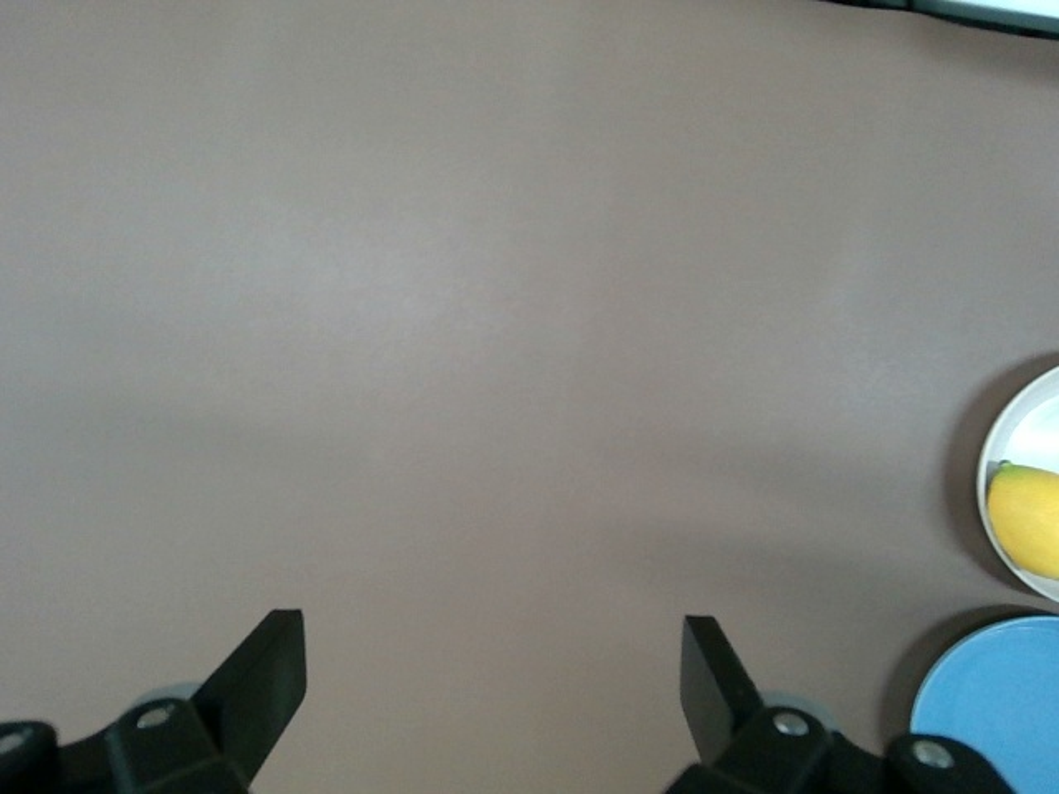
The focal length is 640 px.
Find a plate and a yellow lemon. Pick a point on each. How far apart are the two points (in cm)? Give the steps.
Plate: at (987, 695), depth ≈ 50.2 cm
Yellow lemon: at (1023, 492), depth ≈ 45.7 cm
Offset across the image ≈ 16.7 cm
Depth offset = 50.2 − 45.7 = 4.5 cm
Distance = √(offset across the image² + depth offset²) = √(16.7² + 4.5²) = 17.3 cm
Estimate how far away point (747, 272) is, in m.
0.509
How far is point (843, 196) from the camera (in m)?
0.501
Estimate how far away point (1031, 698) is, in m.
0.501
